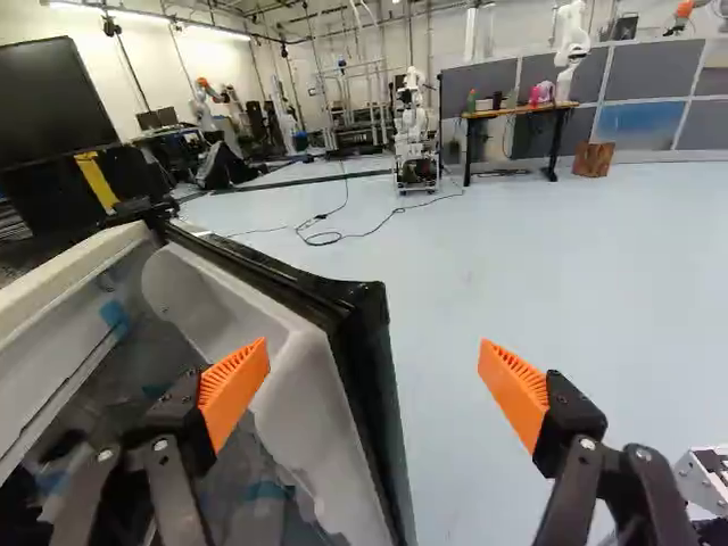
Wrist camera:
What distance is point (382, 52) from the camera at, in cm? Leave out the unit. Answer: 615.8
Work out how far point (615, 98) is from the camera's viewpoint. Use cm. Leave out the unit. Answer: 275.2
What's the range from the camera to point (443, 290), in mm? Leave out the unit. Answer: 1527
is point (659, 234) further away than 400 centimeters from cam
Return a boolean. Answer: False
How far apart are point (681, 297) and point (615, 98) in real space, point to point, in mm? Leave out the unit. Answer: 2719
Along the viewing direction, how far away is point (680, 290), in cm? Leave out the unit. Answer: 130.0
